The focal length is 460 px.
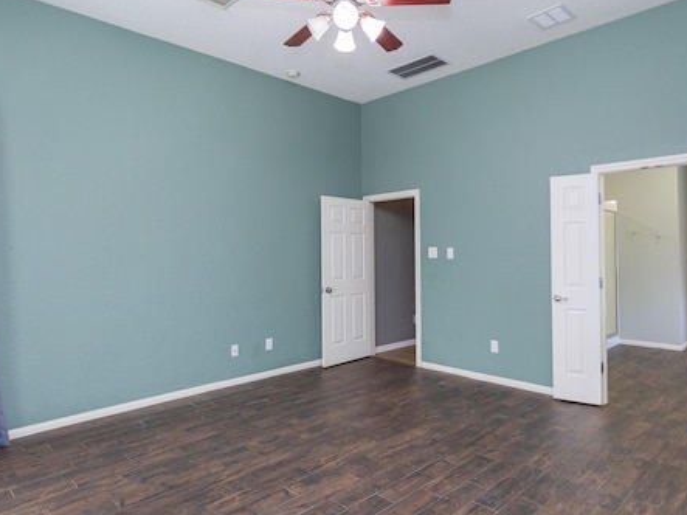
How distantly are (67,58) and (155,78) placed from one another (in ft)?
2.27

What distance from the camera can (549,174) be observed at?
166 inches

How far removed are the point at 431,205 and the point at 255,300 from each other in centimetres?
224

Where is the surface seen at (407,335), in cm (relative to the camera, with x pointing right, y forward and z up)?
(96, 676, -114)

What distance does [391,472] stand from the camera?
2.92 m

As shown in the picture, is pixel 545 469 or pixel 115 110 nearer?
pixel 545 469

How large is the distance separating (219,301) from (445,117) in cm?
316

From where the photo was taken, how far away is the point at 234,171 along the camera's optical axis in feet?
16.2

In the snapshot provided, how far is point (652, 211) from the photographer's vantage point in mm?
6015

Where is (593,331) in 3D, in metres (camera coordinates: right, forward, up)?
(2.19, 3.88, -0.64)

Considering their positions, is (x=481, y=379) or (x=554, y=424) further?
(x=481, y=379)

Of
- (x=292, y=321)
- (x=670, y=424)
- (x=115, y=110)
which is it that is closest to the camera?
(x=670, y=424)

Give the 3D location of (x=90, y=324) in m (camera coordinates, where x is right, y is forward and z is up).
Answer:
(-2.05, 4.06, -0.55)

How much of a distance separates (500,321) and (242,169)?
3.12 meters

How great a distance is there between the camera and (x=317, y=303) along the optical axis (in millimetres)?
5620

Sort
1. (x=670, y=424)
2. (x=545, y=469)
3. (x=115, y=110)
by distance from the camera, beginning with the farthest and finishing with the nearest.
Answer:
1. (x=115, y=110)
2. (x=670, y=424)
3. (x=545, y=469)

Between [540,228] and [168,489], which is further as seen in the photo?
[540,228]

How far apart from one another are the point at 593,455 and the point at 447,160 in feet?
10.7

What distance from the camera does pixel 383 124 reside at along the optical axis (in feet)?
19.1

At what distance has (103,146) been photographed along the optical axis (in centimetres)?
411

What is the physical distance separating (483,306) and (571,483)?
7.49ft

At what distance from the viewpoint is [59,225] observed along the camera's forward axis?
154 inches

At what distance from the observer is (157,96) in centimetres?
440
